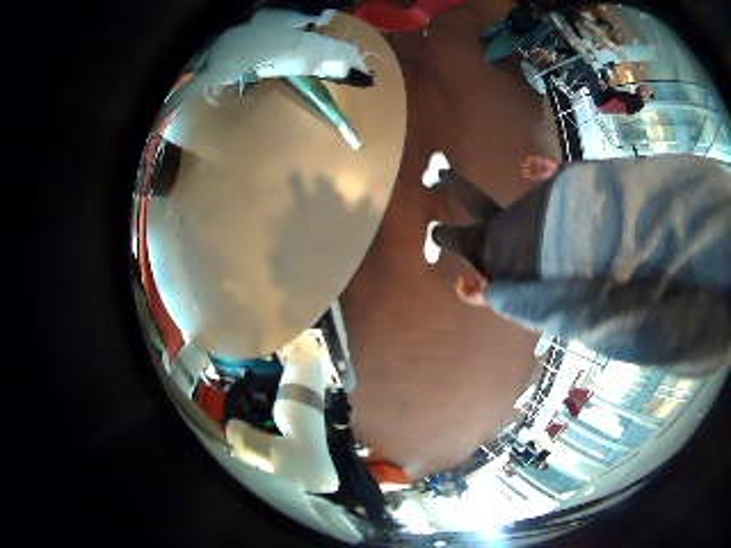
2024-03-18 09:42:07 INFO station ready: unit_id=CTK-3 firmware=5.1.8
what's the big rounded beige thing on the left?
a tabletop
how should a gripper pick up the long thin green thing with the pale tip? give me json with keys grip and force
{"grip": "pinch it across its narrow width, near the middle", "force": "gentle"}
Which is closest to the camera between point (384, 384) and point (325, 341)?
Point (325, 341).
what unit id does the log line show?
the unit id in the log line is CTK-3.
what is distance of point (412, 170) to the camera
1.075 m.
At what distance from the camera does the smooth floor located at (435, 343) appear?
1.274 m.
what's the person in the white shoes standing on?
the brown floor
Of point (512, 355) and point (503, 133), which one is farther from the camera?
Point (512, 355).
